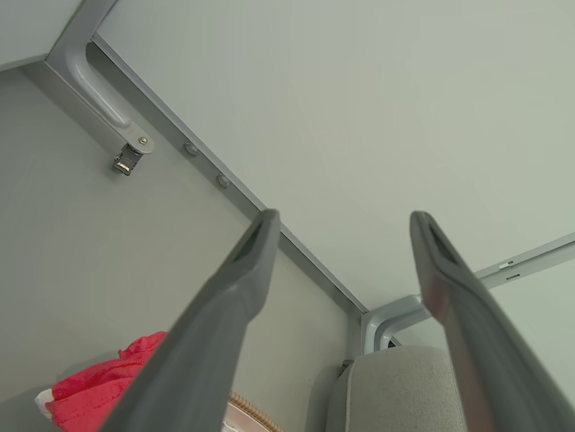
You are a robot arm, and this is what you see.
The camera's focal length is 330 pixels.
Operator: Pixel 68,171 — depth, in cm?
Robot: 55.0 cm
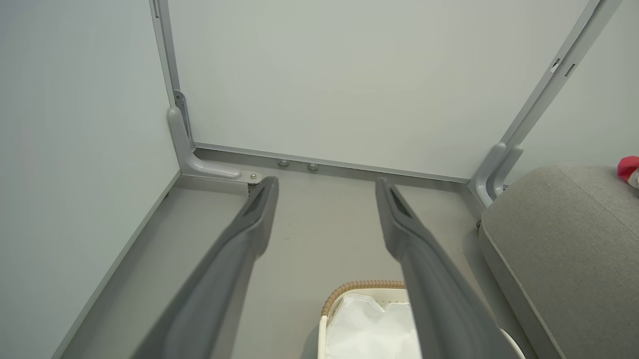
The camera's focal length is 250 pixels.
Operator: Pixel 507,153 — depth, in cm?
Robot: 74.4 cm
